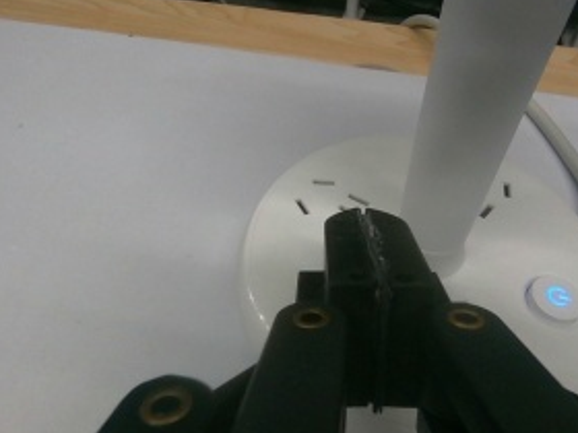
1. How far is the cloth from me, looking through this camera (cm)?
not visible
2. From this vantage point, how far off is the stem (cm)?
9.1 centimeters
